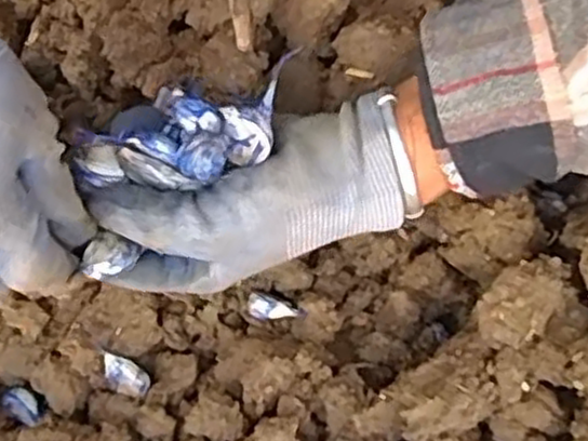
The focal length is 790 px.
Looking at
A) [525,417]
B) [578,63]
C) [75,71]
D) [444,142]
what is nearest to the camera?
[578,63]

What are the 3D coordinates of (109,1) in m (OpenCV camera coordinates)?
(-0.093, -0.111, 0.401)

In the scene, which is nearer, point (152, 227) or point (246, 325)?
point (152, 227)

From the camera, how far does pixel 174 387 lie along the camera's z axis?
405 mm

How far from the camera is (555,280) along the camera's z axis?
1.139 feet

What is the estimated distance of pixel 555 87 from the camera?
295 mm

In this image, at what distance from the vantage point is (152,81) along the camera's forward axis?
0.41m

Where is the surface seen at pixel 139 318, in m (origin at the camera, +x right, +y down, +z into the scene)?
(-0.082, 0.052, 0.420)

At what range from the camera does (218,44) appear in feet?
1.23

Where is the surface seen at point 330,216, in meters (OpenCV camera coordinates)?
(0.015, -0.002, 0.325)

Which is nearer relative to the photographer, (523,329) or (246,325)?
(523,329)

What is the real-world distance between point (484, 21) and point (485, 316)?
12.5cm

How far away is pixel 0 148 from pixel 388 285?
8.73 inches

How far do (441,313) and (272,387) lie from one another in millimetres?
101

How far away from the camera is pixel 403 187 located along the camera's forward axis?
330 mm

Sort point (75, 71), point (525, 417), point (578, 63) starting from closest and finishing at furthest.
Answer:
point (578, 63), point (525, 417), point (75, 71)

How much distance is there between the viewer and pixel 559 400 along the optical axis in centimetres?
35.2

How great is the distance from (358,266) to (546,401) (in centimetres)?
11.9

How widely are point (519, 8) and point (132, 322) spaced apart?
24.7 cm

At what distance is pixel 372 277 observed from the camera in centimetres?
42.0

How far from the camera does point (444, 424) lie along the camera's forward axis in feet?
1.08

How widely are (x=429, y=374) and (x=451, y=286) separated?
73 mm

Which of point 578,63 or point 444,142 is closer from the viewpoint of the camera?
point 578,63
